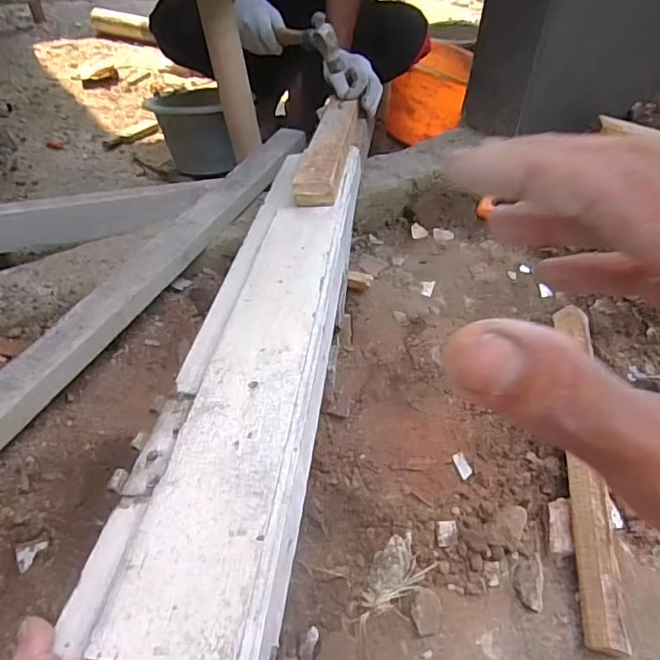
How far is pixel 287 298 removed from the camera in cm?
57.6

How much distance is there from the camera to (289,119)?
145.1 centimetres

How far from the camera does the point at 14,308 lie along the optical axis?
73.9 cm

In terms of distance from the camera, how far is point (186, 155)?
124.5 centimetres

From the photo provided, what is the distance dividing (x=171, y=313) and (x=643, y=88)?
121.2 centimetres

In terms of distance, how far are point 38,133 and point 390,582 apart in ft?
4.526

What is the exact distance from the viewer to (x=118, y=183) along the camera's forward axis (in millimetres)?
1213

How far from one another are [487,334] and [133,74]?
195.2 cm

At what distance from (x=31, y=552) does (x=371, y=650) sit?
1.305 feet

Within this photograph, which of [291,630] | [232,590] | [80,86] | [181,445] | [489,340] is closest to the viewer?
[489,340]

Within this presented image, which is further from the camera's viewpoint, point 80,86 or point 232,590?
point 80,86

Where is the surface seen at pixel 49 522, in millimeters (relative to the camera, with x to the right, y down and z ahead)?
(-308, 212, 579)

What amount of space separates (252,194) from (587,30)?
2.532 feet

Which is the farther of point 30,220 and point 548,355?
point 30,220

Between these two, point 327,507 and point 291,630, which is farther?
point 327,507

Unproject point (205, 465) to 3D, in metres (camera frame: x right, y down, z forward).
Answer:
(-0.096, 0.105, 0.410)

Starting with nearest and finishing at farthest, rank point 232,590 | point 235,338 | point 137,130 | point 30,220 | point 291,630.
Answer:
point 232,590
point 235,338
point 291,630
point 30,220
point 137,130

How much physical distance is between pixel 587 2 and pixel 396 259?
0.620m

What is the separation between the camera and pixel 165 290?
796 mm

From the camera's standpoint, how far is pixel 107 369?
704mm

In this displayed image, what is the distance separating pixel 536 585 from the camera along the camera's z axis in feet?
2.241

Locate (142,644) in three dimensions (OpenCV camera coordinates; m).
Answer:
(-0.111, 0.185, 0.311)

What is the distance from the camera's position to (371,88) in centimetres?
100.3
